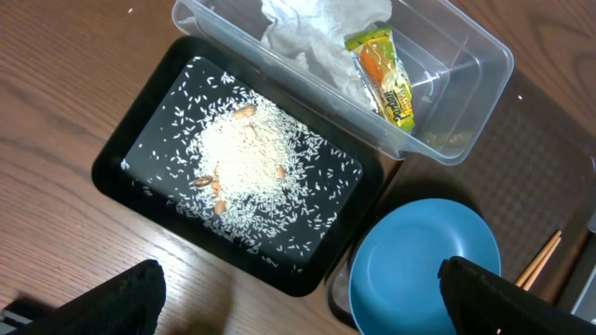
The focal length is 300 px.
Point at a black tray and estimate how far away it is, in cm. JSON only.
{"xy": [131, 190], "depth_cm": 34.0}
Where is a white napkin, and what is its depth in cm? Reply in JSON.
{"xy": [309, 29], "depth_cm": 33.5}
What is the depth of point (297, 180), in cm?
37.1
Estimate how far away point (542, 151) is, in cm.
43.5
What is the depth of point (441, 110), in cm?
37.0
